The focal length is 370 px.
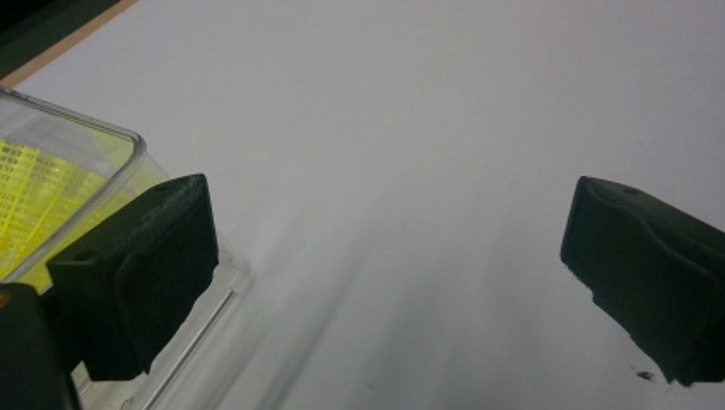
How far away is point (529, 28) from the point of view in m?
0.235

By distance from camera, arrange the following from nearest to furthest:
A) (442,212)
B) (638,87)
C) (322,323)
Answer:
(322,323) → (442,212) → (638,87)

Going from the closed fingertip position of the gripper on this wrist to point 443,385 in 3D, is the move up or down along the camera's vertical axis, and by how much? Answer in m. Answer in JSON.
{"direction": "down", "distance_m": 0.054}

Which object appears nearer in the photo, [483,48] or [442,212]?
[442,212]

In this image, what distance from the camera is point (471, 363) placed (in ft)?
0.410

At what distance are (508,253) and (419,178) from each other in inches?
2.14

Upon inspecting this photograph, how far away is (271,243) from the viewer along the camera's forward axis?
0.562ft

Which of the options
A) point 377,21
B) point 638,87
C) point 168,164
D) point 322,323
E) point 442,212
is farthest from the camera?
point 377,21

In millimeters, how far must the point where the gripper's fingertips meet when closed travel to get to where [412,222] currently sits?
53

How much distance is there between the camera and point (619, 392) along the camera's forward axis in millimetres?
112

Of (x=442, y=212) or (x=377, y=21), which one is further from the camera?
(x=377, y=21)

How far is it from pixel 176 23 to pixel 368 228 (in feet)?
1.006

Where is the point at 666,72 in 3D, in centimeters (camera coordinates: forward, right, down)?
(18.9, 15.7, -6.8)

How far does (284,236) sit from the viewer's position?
0.567ft

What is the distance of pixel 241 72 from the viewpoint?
0.269 meters

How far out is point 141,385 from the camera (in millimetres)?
140

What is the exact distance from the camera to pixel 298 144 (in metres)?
0.209

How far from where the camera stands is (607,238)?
7.6 centimetres

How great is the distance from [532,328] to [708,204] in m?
0.088

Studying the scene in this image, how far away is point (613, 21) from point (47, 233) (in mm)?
309

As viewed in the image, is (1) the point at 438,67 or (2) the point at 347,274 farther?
(1) the point at 438,67

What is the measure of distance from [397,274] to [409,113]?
9.9cm

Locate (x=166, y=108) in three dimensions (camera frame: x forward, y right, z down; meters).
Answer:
(0.258, -0.136, -0.067)

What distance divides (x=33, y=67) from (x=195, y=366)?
421mm

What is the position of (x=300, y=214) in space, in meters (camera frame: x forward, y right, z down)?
(0.179, -0.029, 0.005)

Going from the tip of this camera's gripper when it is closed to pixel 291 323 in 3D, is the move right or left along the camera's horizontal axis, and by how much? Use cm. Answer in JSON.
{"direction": "left", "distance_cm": 3.8}

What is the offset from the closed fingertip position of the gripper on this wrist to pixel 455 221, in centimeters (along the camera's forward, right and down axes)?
(4.7, 3.0, 0.1)
